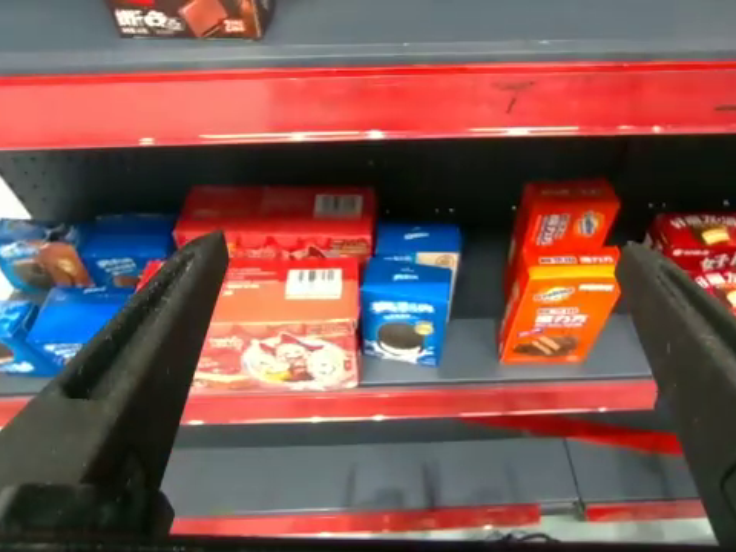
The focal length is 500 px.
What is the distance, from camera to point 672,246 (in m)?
0.57

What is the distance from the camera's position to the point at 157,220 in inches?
27.06

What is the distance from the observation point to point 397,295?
55.1 cm

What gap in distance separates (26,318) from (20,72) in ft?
1.33

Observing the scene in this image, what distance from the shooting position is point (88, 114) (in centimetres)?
29.8

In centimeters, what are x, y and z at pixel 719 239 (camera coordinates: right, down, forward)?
(41.1, -4.2, 56.9)

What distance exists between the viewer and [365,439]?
1003mm

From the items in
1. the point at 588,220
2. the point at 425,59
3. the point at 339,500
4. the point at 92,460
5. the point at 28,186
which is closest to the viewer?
the point at 92,460

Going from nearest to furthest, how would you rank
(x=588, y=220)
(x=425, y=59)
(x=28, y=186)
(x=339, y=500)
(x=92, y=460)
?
1. (x=92, y=460)
2. (x=425, y=59)
3. (x=588, y=220)
4. (x=28, y=186)
5. (x=339, y=500)

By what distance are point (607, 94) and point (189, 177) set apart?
1.904 feet

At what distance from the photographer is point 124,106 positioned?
0.30 m

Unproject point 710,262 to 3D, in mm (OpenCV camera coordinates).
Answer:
(402, -15, 571)

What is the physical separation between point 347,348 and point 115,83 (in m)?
0.34

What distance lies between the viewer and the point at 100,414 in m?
0.08

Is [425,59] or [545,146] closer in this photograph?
[425,59]

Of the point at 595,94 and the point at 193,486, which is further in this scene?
the point at 193,486

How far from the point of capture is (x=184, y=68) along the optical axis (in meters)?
0.29

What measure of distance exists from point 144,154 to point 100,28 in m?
0.39

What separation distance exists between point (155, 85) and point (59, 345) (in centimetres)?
43.2

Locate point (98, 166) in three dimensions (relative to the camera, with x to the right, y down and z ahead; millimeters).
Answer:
(-374, -153, 706)

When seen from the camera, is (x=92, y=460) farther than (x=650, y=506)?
No

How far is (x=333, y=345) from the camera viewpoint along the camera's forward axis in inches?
21.32

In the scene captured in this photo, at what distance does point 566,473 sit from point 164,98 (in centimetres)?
97.8
